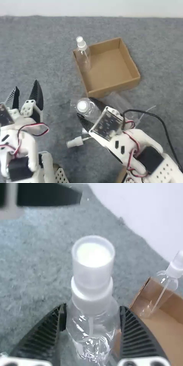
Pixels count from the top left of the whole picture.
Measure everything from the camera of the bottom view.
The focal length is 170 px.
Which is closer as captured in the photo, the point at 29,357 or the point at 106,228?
the point at 29,357

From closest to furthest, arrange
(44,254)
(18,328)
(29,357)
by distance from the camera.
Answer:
(29,357), (18,328), (44,254)

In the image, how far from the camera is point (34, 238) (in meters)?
0.45

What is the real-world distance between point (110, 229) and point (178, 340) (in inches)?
16.00

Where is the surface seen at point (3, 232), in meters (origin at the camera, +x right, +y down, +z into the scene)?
(-0.213, -0.102, 0.426)

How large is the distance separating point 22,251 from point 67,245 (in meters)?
0.12

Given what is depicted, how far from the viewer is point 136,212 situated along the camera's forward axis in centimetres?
62.4

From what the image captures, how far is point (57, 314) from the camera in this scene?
0.12 m

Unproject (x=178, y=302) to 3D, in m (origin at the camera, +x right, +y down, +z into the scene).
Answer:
(0.195, 0.063, 0.379)

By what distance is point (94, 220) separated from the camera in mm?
612

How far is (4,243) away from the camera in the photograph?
40.1 centimetres

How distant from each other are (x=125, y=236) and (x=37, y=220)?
0.29m

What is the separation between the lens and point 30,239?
438mm

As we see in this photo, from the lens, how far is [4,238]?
1.350 ft

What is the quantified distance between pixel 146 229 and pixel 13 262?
0.46m

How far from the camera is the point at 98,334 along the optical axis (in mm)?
127

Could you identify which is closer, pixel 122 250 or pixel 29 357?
pixel 29 357
